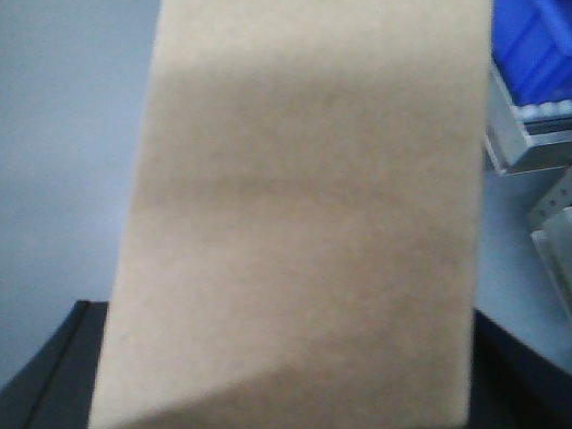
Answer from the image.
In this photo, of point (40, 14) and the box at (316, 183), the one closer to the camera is the box at (316, 183).
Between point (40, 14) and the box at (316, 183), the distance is one thousand six hundred forty-three millimetres.
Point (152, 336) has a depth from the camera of eighty-two millimetres.
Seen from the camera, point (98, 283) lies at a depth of one thousand one hundred forty-eight millimetres.
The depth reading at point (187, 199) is eighty-four millimetres.
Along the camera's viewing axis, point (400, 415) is eighty millimetres out.
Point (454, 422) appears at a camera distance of eighty millimetres.
